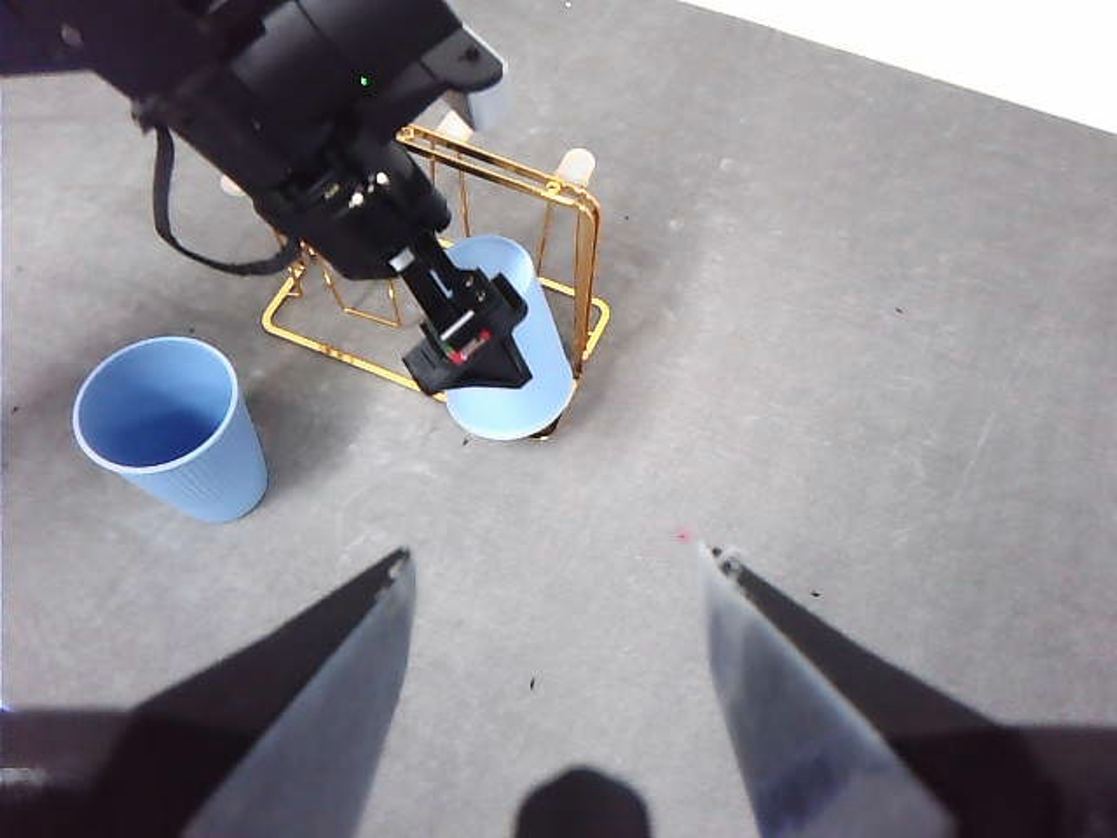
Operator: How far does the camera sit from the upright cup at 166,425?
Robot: 48.0 centimetres.
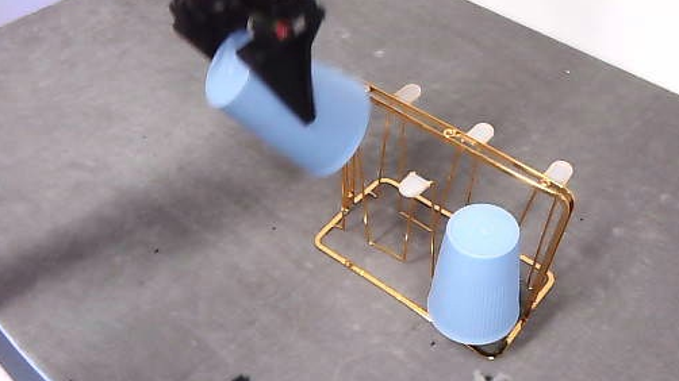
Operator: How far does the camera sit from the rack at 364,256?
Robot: 63.2 centimetres.
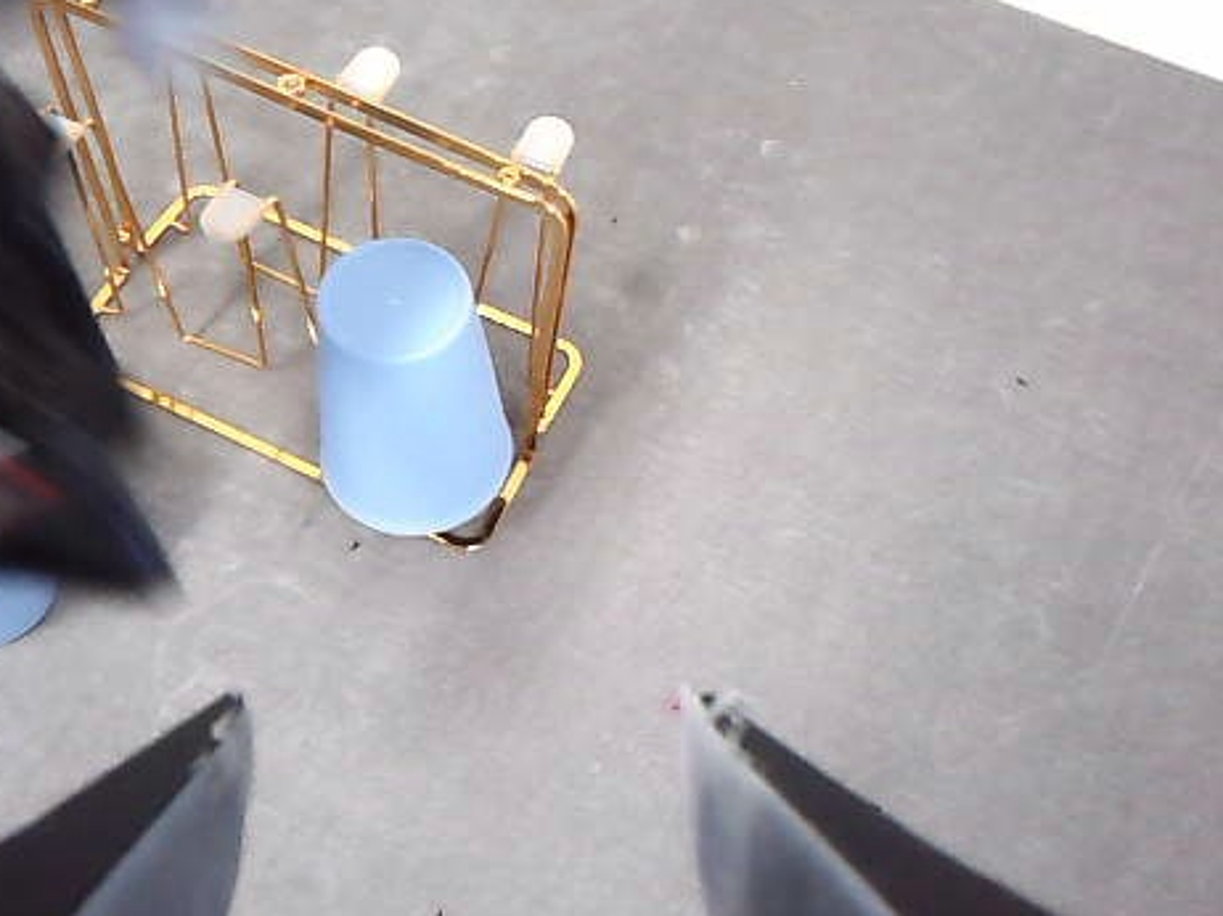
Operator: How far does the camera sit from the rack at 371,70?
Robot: 49.6 centimetres.
